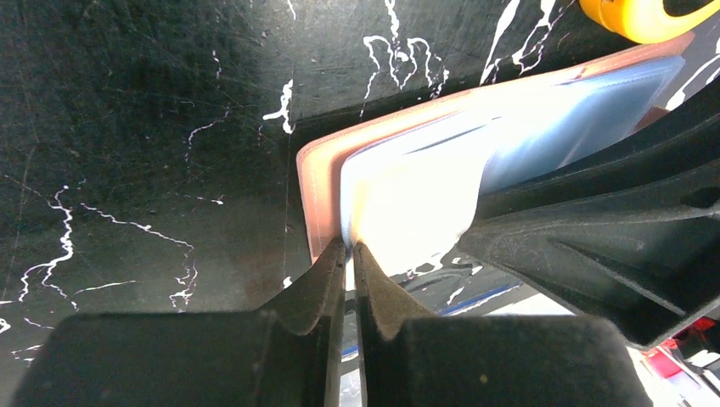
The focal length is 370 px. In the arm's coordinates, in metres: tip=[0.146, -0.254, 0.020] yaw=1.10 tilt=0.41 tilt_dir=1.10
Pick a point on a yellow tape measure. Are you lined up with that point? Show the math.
Yellow tape measure: at (636, 19)
Where the gripper would land: (347, 250)
Error right in the picture ~ 0.077 m
Error up in the picture ~ 0.084 m
Picture right, in the arm's axes = (cos(yaw), sin(yaw)) = (cos(1.10), sin(1.10)) = (0.454, 0.891)
Picture up, in the arm's axes = (-sin(yaw), cos(yaw)) = (-0.891, 0.454)
Move = error right * picture right + error up * picture up = 0.077 * (0.454, 0.891) + 0.084 * (-0.891, 0.454) = (-0.040, 0.107) m
New position = tip + move = (0.146, -0.254) + (-0.040, 0.107) = (0.106, -0.147) m
Distance to move = sqrt((-0.040)**2 + 0.107**2) = 0.114 m
Lined up (within 0.02 m)? 0.114 >= 0.02, so no
